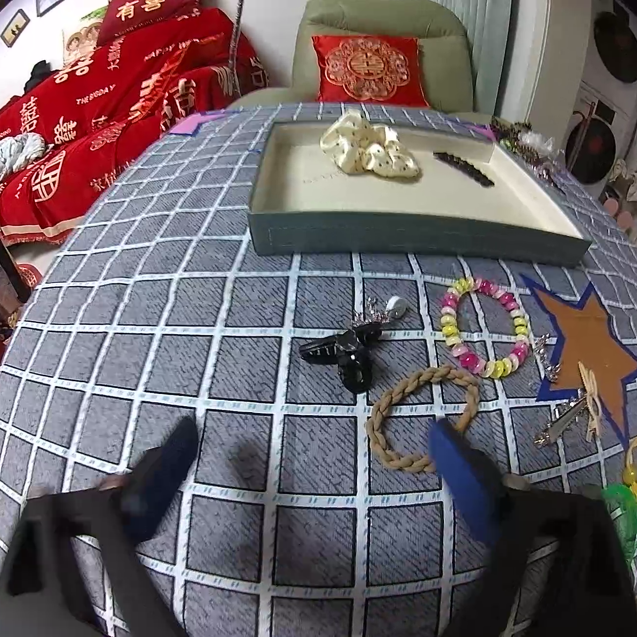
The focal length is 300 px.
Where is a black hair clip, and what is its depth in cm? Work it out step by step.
Location: (344, 350)
Edge pixels: (338, 333), (358, 393)
Span in pixels = sqrt((358 - 338)^2 + (393 - 333)^2) = 63 px
Real span: about 3.0 cm
Distance from the camera = focal length * real span / span in pixels = 300 * 3.0 / 63 = 14.3 cm
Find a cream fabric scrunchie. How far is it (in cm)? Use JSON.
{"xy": [358, 147], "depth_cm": 24.3}
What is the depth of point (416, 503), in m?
0.114
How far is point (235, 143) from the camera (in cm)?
33.2
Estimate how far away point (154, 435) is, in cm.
13.2
